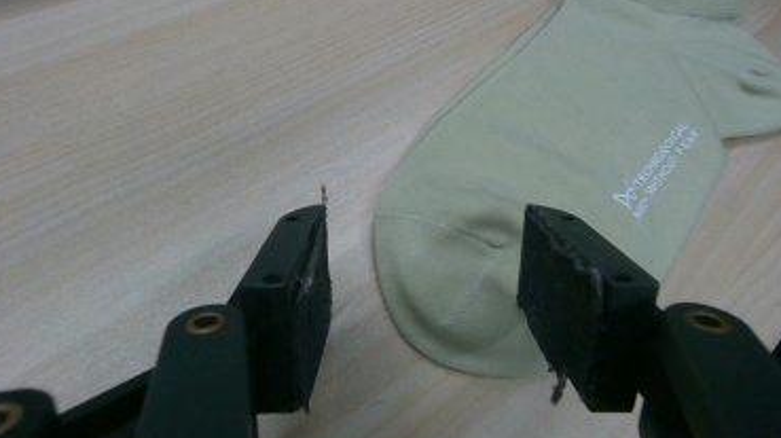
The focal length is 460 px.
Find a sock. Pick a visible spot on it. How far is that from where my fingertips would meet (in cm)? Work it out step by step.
Where the fingertips would meet: at (428, 238), depth ≈ 11.4 cm
Sock: at (585, 130), depth ≈ 15.6 cm
Ahead = object depth - fingertip depth = 15.6 - 11.4 = 4.2 cm
Right of the fingertips ≈ 5.7 cm
Down from the fingertips ≈ -3.4 cm
Total distance = √(ahead² + right² + down²) = √(4.2² + 5.7² + (-3.4)²) = 7.9 cm
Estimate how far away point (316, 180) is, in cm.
12.9
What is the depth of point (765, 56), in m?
0.194
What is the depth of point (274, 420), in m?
0.100
